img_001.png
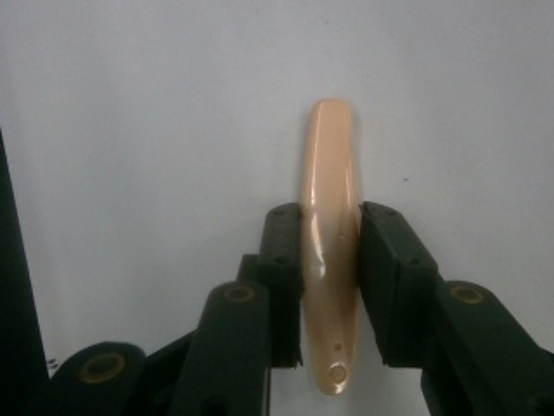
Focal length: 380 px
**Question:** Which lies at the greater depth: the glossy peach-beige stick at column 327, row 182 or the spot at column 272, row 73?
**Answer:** The spot at column 272, row 73.

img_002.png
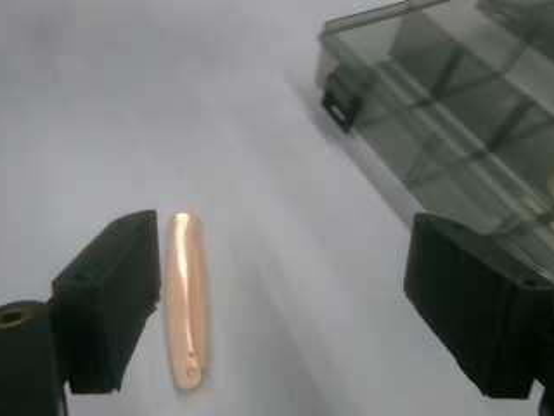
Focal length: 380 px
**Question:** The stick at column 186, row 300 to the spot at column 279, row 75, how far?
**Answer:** Approximately 6.4 inches.

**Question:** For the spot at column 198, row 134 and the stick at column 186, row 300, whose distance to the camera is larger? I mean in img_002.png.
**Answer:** The spot at column 198, row 134.

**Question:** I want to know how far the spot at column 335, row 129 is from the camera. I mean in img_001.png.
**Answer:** Approximately 3.6 inches.

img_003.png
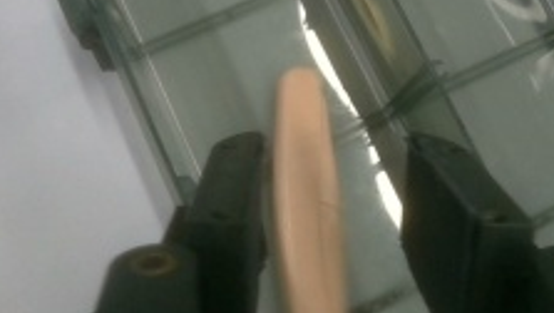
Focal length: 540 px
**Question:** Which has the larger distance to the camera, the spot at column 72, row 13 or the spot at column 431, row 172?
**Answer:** The spot at column 72, row 13.

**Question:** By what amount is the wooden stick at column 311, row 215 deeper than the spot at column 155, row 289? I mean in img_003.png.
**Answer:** Approximately 3.0 inches.

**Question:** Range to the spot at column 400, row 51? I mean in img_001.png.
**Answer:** Approximately 4.5 inches.

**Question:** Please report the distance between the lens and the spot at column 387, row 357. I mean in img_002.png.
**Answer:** Approximately 6.5 inches.

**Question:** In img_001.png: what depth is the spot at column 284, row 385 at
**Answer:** Approximately 3.8 inches.

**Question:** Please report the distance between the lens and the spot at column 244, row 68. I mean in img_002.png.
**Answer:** Approximately 10.0 inches.

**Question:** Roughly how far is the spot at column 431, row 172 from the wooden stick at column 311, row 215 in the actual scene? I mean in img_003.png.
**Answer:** Approximately 2.3 inches.

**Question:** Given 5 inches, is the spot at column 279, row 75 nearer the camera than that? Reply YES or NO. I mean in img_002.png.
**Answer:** NO.

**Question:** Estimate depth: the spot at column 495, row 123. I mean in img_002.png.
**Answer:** Approximately 8.6 inches.

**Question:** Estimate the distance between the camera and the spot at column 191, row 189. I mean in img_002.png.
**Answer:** Approximately 7.9 inches.

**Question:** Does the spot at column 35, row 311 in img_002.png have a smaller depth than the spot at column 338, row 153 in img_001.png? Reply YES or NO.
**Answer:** YES.

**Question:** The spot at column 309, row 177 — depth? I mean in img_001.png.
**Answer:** Approximately 3.6 inches.

